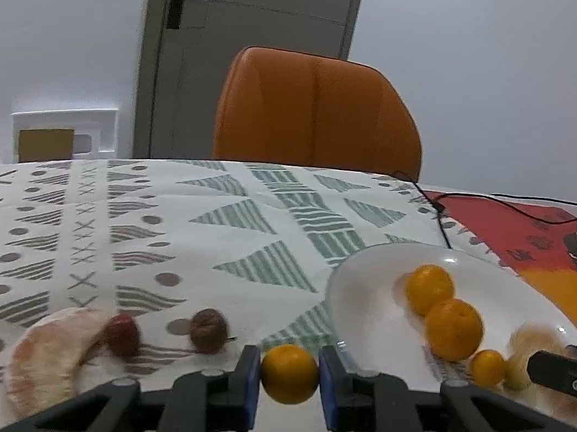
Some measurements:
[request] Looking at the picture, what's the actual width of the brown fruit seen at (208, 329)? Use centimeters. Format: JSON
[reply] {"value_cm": 2.3}
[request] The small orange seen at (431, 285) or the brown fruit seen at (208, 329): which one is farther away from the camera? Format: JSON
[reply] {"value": "small orange"}
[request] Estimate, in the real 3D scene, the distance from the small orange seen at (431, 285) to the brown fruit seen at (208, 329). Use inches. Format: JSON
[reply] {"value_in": 6.4}
